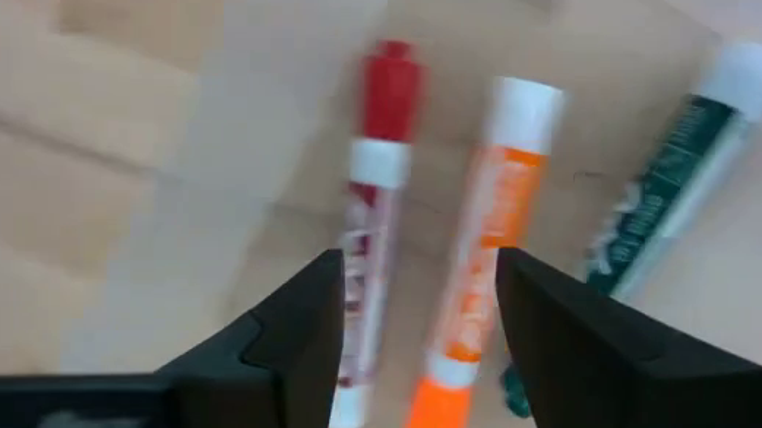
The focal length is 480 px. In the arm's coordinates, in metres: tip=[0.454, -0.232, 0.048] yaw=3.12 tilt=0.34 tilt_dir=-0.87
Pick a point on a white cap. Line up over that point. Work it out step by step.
White cap: pixel (746, 78)
Spot straight below the gripper: (450, 236)
Error right in the picture ≈ 0.077 m
Error up in the picture ≈ 0.048 m
Picture right, in the arm's axes = (cos(yaw), sin(yaw)) = (cos(3.12), sin(3.12)) = (-1.000, 0.022)
Picture up, in the arm's axes = (-sin(yaw), cos(yaw)) = (-0.022, -1.000)
Move = error right · picture right + error up · picture up = 0.077 · (-1.000, 0.022) + 0.048 · (-0.022, -1.000) = (-0.078, -0.046) m
Goal = tip + move = (0.454, -0.232) + (-0.078, -0.046) = (0.376, -0.278) m
Distance to move = √((-0.078)² + (-0.046)²) = 0.091 m
Lined up before the move (within 0.02 m)? 0.091 ≥ 0.02, so no
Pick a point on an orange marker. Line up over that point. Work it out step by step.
Orange marker: pixel (509, 167)
Spot straight below the gripper: (450, 236)
Error right in the picture ≈ 0.017 m
Error up in the picture ≈ 0.023 m
Picture right, in the arm's axes = (cos(yaw), sin(yaw)) = (cos(3.12), sin(3.12)) = (-1.000, 0.022)
Picture up, in the arm's axes = (-sin(yaw), cos(yaw)) = (-0.022, -1.000)
Move = error right · picture right + error up · picture up = 0.017 · (-1.000, 0.022) + 0.023 · (-0.022, -1.000) = (-0.018, -0.023) m
Goal = tip + move = (0.454, -0.232) + (-0.018, -0.023) = (0.436, -0.255) m
Distance to move = √((-0.018)² + (-0.023)²) = 0.029 m
Lined up before the move (within 0.02 m)? 0.029 ≥ 0.02, so no
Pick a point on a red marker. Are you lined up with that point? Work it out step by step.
Red marker: pixel (379, 168)
Spot straight below the gripper: (450, 236)
Error right in the picture ≈ -0.020 m
Error up in the picture ≈ 0.023 m
Picture right, in the arm's axes = (cos(yaw), sin(yaw)) = (cos(3.12), sin(3.12)) = (-1.000, 0.022)
Picture up, in the arm's axes = (-sin(yaw), cos(yaw)) = (-0.022, -1.000)
Move = error right · picture right + error up · picture up = -0.020 · (-1.000, 0.022) + 0.023 · (-0.022, -1.000) = (0.019, -0.023) m
Goal = tip + move = (0.454, -0.232) + (0.019, -0.023) = (0.473, -0.255) m
Distance to move = √(0.019² + (-0.023)²) = 0.030 m
Lined up (within 0.02 m)? 0.030 ≥ 0.02, so no
